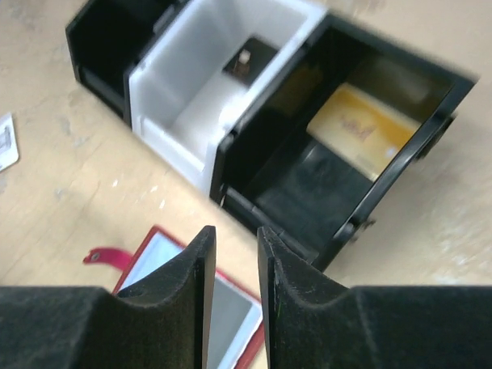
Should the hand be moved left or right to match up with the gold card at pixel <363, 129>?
right
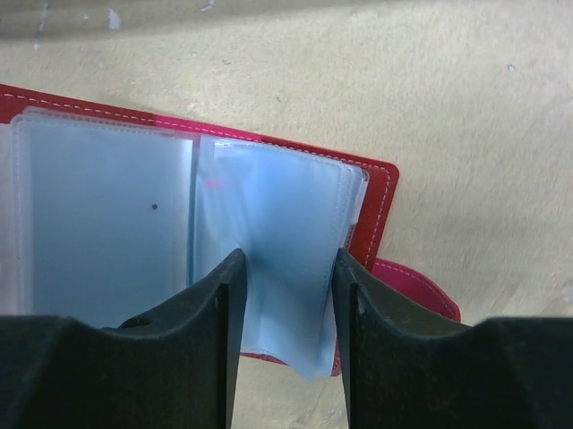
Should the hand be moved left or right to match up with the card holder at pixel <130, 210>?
left
